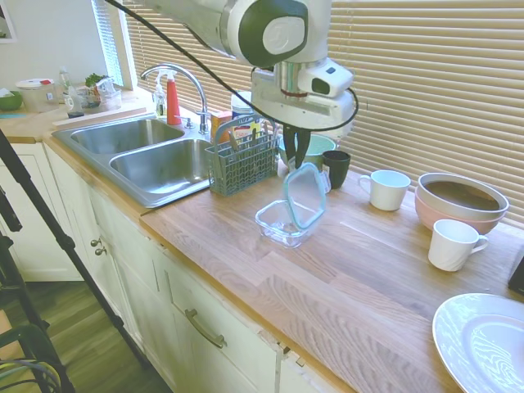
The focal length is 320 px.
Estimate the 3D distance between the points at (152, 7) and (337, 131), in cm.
32.6
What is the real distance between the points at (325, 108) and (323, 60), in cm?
7.3
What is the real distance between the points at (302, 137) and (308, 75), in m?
0.130
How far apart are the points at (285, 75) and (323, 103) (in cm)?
7.8
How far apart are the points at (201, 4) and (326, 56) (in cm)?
20.0
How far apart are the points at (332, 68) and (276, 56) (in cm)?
11.9
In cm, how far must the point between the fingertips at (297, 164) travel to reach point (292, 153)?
3.3
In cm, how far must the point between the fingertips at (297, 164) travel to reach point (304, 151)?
4.2
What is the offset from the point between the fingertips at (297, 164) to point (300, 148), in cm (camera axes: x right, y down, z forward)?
0.0, -2.6, -4.3
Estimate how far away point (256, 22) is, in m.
0.392
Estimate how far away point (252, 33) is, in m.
0.398
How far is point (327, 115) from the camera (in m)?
0.529
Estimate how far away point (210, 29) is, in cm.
45.1
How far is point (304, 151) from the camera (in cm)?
62.6
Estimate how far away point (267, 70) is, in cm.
57.4
